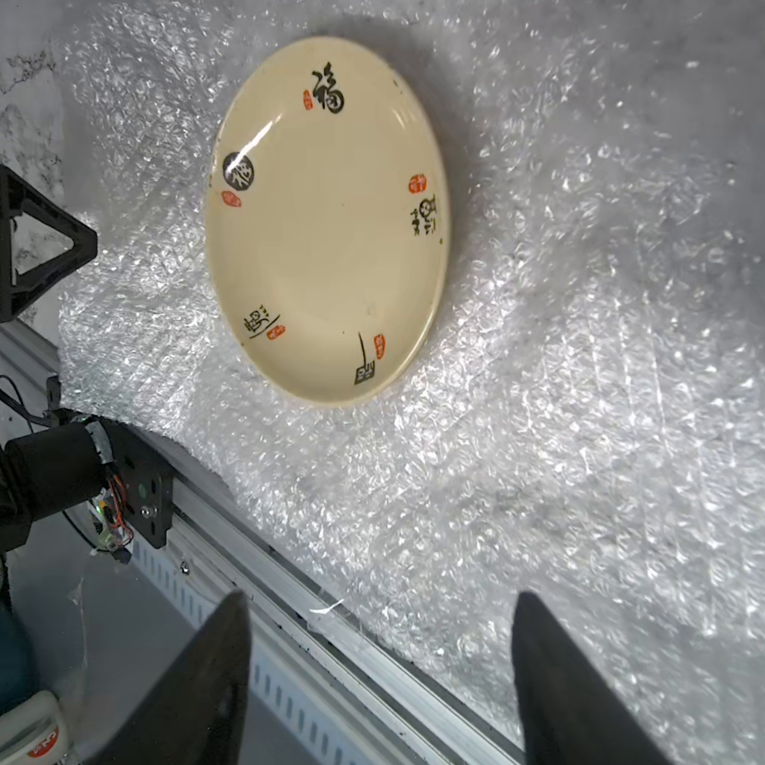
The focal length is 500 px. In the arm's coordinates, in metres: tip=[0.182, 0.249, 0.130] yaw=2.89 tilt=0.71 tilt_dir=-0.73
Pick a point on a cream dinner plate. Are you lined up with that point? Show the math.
Cream dinner plate: at (329, 218)
Going straight down, the gripper lands at: (577, 444)
Gap right in the picture ≈ -0.121 m
Gap up in the picture ≈ 0.081 m
Picture right, in the arm's axes = (cos(yaw), sin(yaw)) = (cos(2.89), sin(2.89)) = (-0.969, 0.249)
Picture up, in the arm's axes = (-sin(yaw), cos(yaw)) = (-0.249, -0.969)
Move = gap right · picture right + gap up · picture up = -0.121 · (-0.969, 0.249) + 0.081 · (-0.249, -0.969) = (0.097, -0.109) m
Target = tip + move = (0.182, 0.249) + (0.097, -0.109) = (0.279, 0.140) m
Length of the move = √(0.097² + (-0.109)²) = 0.146 m
Lined up (within 0.02 m)? 0.146 ≥ 0.02, so no
